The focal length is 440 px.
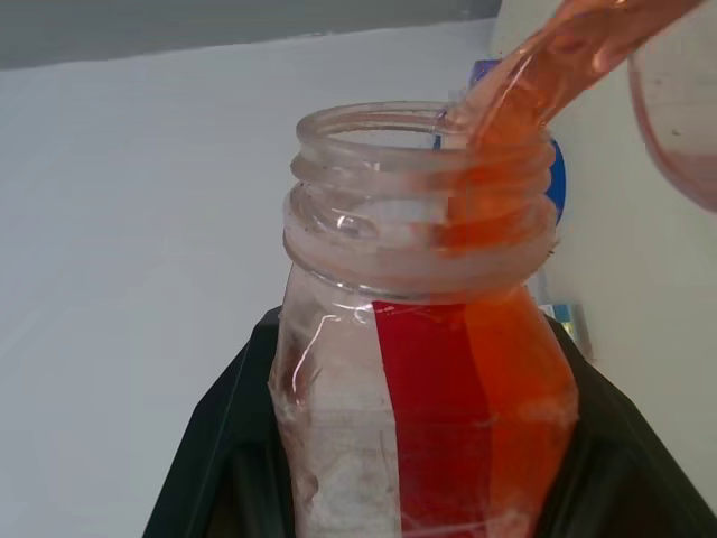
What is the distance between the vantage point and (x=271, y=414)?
0.064 m

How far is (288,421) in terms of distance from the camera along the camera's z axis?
64 mm

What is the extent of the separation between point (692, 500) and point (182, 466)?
6.9cm

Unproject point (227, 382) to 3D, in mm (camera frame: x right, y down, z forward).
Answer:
(-21, 18, 69)

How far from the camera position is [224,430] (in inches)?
2.43

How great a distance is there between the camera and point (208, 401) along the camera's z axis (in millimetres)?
68

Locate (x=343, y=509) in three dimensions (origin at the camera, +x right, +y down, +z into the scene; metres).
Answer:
(-0.002, 0.036, 0.065)

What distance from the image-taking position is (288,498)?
6.5 cm

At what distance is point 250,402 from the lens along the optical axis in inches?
2.57

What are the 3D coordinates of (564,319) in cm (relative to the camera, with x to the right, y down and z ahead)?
(21.7, 5.3, 46.9)

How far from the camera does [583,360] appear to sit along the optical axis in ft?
0.242

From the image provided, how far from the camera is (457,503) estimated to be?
64mm

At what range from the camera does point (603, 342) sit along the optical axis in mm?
440
